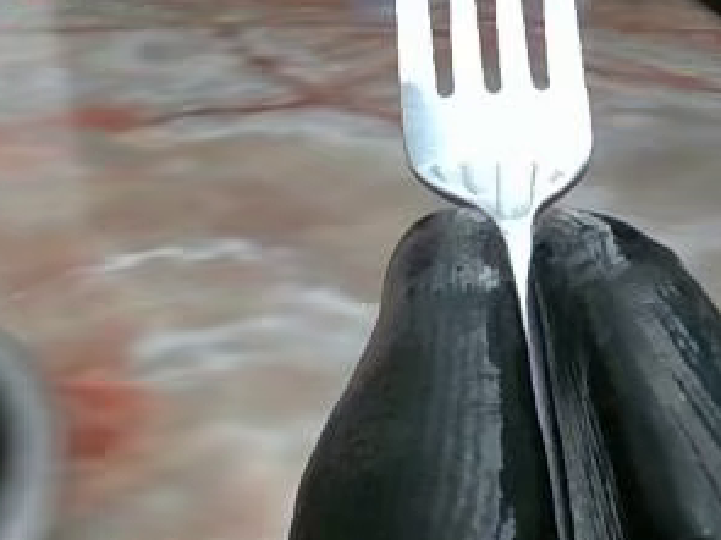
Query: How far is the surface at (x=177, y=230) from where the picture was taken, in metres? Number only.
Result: 0.395
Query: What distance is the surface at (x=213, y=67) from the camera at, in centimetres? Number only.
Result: 61.5
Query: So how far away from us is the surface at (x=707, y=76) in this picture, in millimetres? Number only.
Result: 574
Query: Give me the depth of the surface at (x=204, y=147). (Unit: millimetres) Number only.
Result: 482
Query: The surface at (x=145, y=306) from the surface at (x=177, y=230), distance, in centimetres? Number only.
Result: 6.0
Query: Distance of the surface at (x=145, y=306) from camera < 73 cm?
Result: Yep
